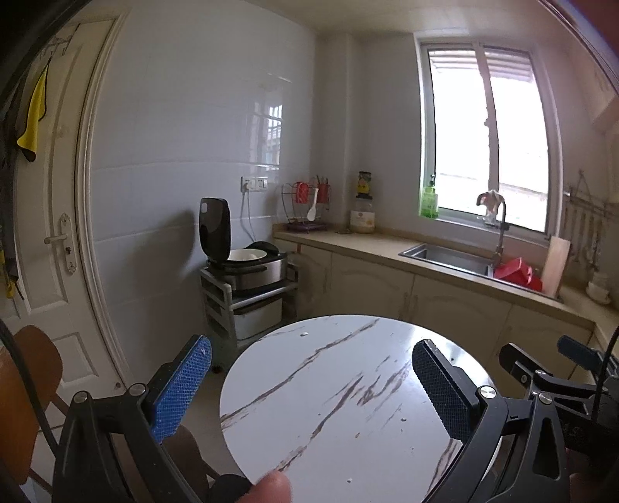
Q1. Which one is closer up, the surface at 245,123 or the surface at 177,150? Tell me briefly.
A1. Looks like the surface at 177,150.

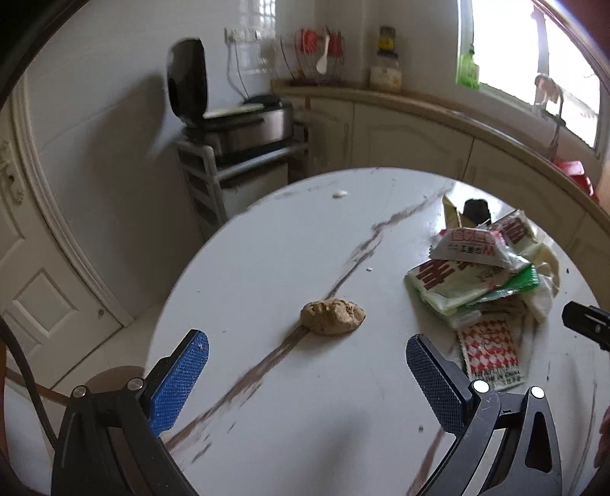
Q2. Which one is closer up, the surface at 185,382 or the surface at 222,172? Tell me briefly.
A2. Looks like the surface at 185,382.

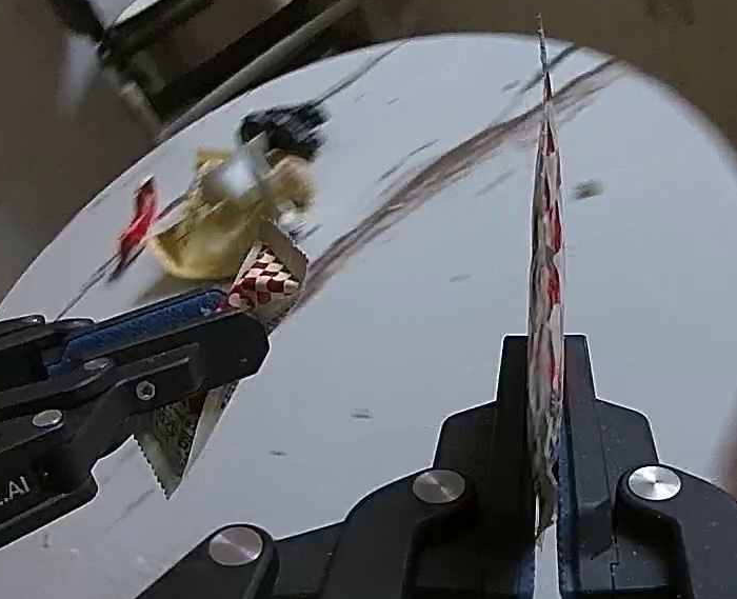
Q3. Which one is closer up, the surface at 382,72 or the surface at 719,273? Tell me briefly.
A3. Looks like the surface at 719,273.

